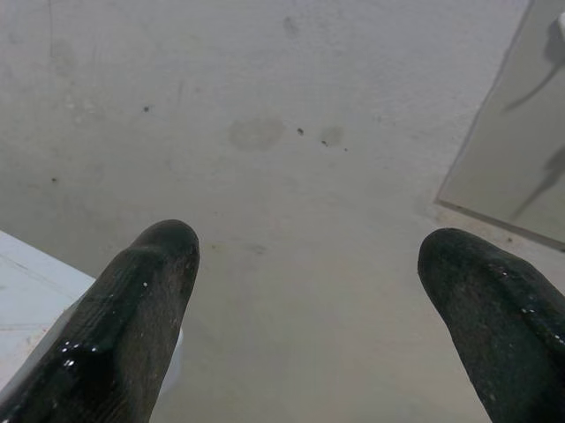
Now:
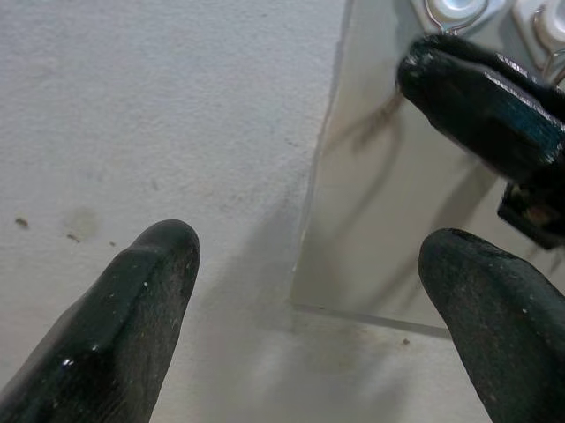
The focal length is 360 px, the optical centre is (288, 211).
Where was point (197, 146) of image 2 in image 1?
[398, 103]
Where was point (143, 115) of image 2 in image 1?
[375, 83]
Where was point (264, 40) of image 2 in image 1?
[449, 53]
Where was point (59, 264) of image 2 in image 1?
[307, 155]
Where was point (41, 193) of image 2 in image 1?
[311, 116]
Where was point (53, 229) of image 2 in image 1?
[310, 135]
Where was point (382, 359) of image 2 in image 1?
hidden
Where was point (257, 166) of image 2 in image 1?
[428, 118]
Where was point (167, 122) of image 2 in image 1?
[386, 88]
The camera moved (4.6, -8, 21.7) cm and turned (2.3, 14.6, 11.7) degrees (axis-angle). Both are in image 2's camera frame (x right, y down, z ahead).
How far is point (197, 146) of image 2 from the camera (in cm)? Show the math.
Match in image 1: (398, 103)
Lens distortion: small
Without the rotation = (398, 103) rotated by (-2.3, -14.6, -11.7) degrees = (282, 112)
Disparity in x = 282 - 197 = 85 px
Pixels from centre = 282 - 288 = -6 px
Depth = (focal length × move right - pixels from centre × move ahead) / disparity = (360 × 4.6 - (-6) × 21.7) / 85 = (1656 - (-130.2)) / 85 = 1786.2 / 85 = 21.0 cm
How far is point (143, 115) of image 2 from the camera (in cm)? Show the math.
Match in image 1: (375, 83)
Lens distortion: small
Without the rotation = (375, 83) rotated by (-2.3, -14.6, -11.7) degrees = (257, 96)
Disparity in x = 257 - 143 = 114 px
Pixels from centre = 257 - 288 = -31 px
Depth = (focal length × move right - pixels from centre × move ahead) / disparity = (360 × 4.6 - (-31) × 21.7) / 114 = (1656 - (-672.7)) / 114 = 2328.7 / 114 = 20.4 cm
